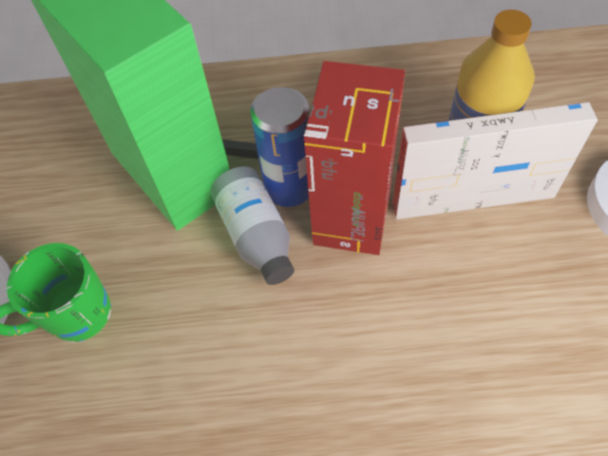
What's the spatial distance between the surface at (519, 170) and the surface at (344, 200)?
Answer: 17.9 cm.
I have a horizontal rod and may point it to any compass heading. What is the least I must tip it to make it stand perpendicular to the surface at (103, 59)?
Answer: 90 deg.
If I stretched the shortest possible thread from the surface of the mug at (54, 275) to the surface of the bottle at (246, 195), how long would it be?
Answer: 13.0 cm.
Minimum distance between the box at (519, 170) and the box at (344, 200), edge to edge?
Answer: 0.5 cm.
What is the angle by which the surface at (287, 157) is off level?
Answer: 90 deg.
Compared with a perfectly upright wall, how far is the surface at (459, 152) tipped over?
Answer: 0 deg.
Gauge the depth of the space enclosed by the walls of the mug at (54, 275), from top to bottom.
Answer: 7.1 cm.
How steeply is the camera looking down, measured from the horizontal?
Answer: 60 deg.
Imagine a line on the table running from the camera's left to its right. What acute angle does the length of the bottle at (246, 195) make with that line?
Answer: 65 deg.
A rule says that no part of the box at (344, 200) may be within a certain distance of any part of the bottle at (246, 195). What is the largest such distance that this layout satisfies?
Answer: 2.2 cm.
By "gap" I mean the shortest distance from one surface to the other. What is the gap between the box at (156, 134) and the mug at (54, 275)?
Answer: 8.9 cm.
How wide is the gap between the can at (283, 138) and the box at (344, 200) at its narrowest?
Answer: 1.2 cm.
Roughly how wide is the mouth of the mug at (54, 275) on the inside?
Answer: 6.4 cm.
